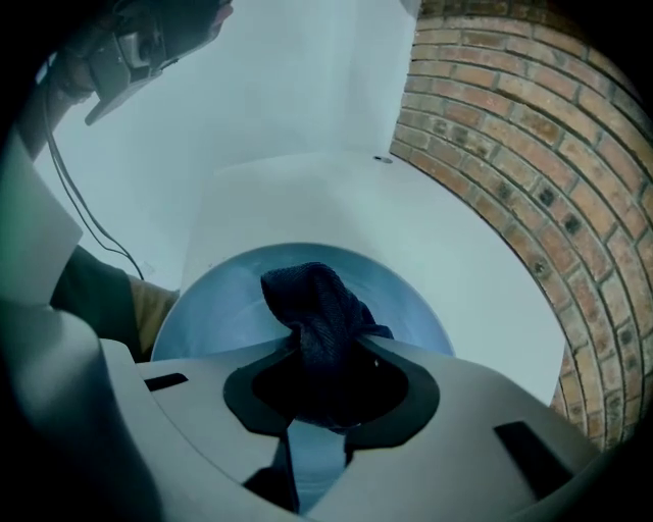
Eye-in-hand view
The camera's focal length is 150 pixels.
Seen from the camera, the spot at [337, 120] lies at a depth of 38.5 centimetres.
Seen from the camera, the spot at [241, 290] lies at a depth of 13.7 centimetres.
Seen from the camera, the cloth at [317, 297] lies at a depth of 9.8 centimetres.
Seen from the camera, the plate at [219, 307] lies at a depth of 12.3 centimetres.
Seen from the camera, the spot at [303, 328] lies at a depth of 8.8 centimetres.
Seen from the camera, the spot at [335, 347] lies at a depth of 8.4 centimetres.
